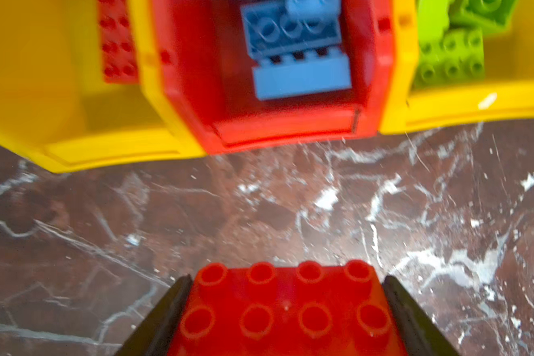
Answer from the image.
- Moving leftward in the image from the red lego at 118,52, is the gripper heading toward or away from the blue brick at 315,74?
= away from
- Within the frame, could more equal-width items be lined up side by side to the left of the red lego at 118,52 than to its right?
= no
